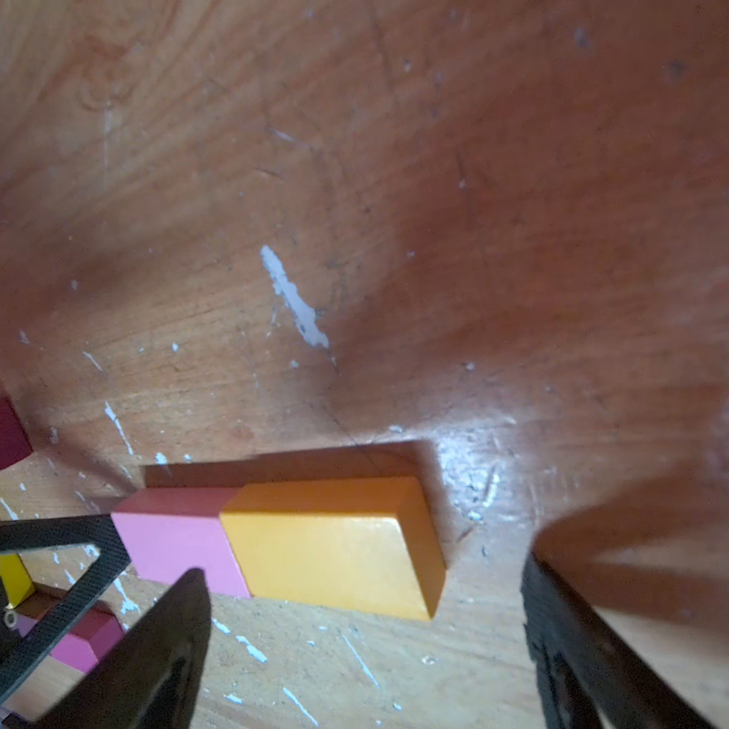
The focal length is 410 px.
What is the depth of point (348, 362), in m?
0.105
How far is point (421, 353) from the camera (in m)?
0.095
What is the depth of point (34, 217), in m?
0.144
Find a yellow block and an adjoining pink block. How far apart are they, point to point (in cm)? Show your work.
Yellow block: at (333, 542), depth ~ 10.3 cm
Adjoining pink block: at (167, 522), depth ~ 13.3 cm
Offset in the image plane ~ 5.7 cm
Depth offset = 13.3 - 10.3 = 3.0 cm
Total distance = sqrt(offset in the image plane**2 + depth offset**2) = sqrt(5.7**2 + 3.0**2) = 6.4 cm
